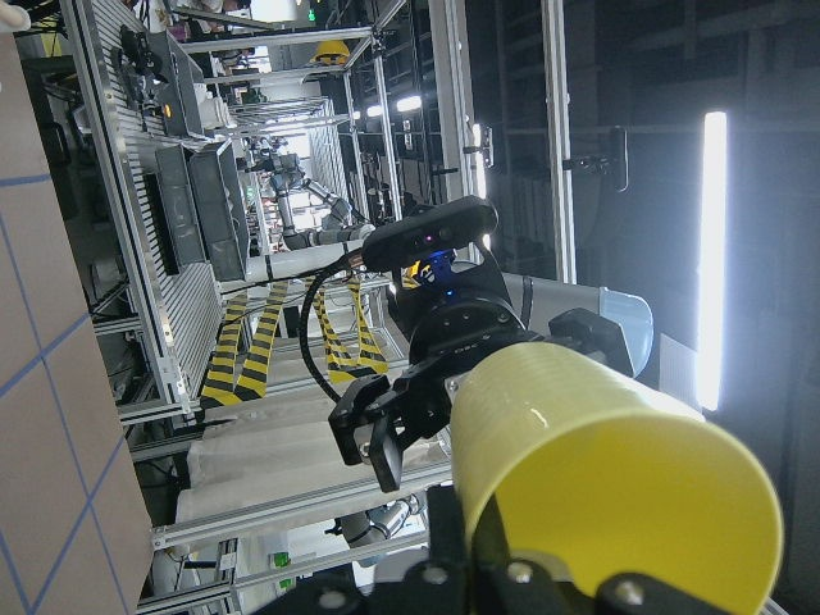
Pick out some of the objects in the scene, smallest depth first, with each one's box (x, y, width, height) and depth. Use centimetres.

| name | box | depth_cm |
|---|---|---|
| gray plastic bin | [155, 145, 51, 120] | 176.0 |
| gray plastic bin | [188, 141, 62, 141] | 179.1 |

